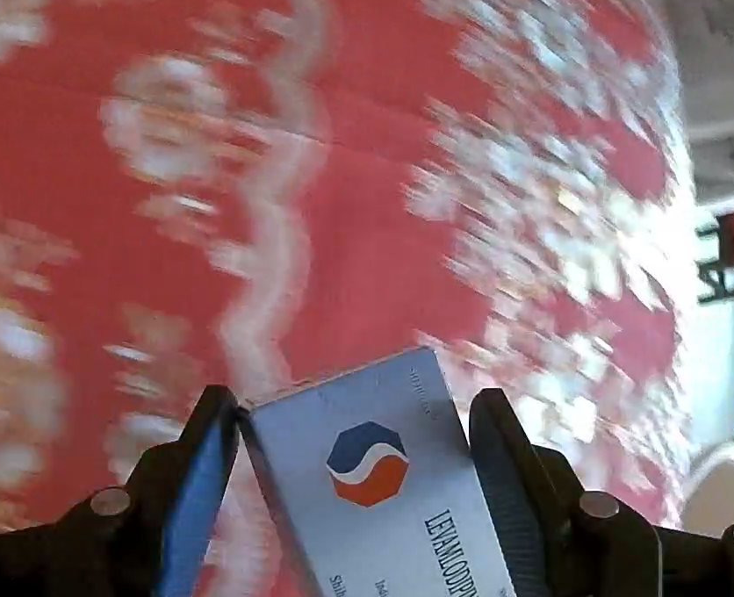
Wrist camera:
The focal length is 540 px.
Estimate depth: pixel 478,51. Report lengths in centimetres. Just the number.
24.3
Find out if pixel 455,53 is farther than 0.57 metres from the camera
Nope
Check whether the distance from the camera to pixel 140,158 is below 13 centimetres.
Nope
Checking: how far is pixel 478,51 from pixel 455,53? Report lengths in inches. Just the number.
0.6
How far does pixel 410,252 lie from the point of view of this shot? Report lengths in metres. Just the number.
0.213
